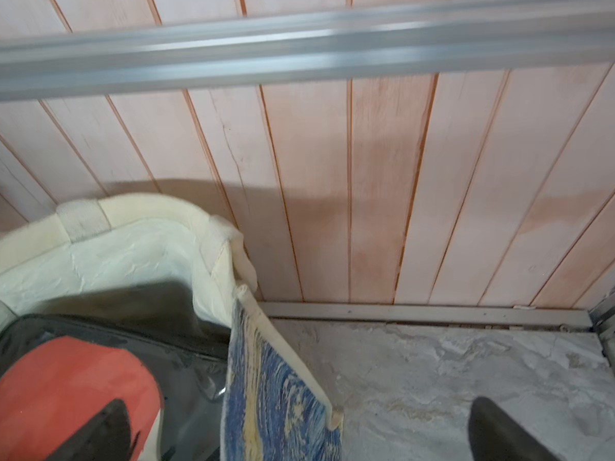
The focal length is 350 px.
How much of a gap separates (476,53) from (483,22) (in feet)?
0.054

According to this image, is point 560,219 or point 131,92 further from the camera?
point 560,219

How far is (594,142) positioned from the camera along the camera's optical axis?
27.5 cm

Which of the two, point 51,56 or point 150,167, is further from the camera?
point 150,167

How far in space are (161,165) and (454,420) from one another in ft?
1.405

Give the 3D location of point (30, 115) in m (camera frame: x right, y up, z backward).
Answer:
(-0.278, 0.108, -0.339)

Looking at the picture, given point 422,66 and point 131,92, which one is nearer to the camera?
point 422,66

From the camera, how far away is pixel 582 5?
204 mm

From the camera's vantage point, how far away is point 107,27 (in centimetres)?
26.7

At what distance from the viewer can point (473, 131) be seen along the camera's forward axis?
0.929ft

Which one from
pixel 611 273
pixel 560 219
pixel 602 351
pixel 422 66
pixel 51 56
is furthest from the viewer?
pixel 602 351

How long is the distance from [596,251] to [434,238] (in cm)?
16.3

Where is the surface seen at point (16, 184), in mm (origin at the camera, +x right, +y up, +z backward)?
(-362, 54, -421)

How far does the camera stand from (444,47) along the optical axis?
0.219 meters

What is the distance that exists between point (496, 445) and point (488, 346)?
433 millimetres

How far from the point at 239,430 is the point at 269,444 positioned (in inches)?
1.85

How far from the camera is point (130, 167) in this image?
1.235ft

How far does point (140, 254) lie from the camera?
35.2 cm

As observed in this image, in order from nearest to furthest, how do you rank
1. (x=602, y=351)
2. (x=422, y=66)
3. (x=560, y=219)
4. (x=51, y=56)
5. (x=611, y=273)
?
(x=422, y=66) → (x=51, y=56) → (x=560, y=219) → (x=611, y=273) → (x=602, y=351)

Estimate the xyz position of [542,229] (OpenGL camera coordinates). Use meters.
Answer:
(0.238, 0.001, -0.352)

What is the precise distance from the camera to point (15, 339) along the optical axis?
1.031 feet

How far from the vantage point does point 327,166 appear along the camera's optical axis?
335mm

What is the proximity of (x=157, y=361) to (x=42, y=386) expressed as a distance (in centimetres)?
10.1
